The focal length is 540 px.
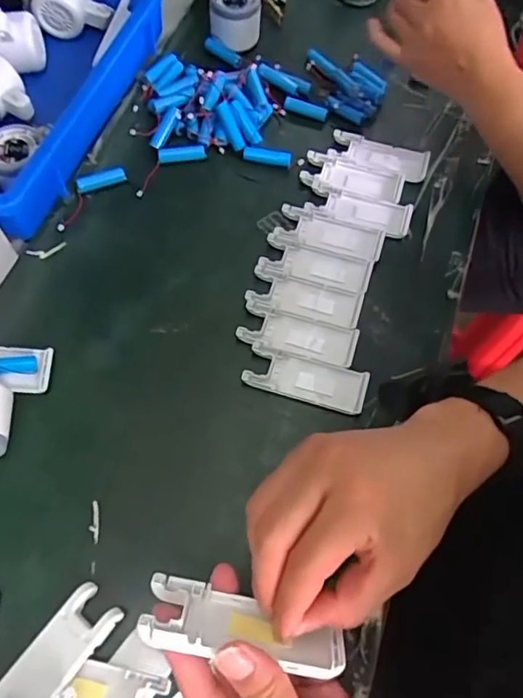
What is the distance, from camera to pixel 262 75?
62.1 centimetres

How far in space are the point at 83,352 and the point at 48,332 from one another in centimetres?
3.5

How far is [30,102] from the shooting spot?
570 millimetres

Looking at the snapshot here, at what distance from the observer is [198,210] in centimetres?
57.0

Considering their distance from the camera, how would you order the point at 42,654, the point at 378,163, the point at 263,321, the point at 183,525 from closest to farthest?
the point at 42,654
the point at 183,525
the point at 263,321
the point at 378,163

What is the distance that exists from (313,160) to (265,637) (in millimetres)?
468

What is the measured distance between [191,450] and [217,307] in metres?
0.137

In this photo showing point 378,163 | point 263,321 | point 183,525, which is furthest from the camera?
point 378,163

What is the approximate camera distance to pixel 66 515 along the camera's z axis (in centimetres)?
42.9

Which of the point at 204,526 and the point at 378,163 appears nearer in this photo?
the point at 204,526

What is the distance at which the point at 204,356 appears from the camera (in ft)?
1.637

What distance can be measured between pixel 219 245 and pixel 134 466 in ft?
0.774

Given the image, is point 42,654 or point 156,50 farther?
point 156,50

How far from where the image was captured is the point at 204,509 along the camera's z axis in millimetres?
441

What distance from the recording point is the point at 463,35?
0.470 meters

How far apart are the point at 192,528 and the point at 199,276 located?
237 mm

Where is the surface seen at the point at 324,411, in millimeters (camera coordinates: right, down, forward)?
(54, 54, 472)

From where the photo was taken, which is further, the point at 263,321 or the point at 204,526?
the point at 263,321

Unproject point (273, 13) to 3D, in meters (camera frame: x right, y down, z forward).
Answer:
(0.015, -0.425, 0.691)

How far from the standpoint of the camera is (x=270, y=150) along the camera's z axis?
0.577 m

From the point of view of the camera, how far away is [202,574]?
16.36 inches

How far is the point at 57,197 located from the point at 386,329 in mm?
340

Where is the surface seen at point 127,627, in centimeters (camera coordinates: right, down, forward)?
(-9.8, 20.3, 39.8)
